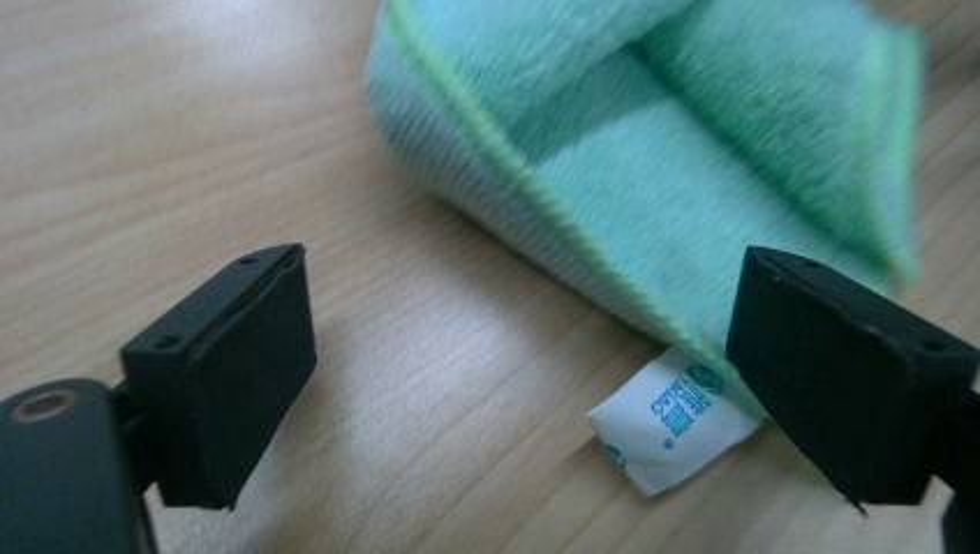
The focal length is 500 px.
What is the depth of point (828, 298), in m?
0.073
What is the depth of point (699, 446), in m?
0.101
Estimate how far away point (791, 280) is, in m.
0.080
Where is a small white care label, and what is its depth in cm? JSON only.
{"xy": [671, 421], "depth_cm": 10.1}
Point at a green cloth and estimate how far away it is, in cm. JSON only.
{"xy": [650, 132], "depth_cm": 13.0}
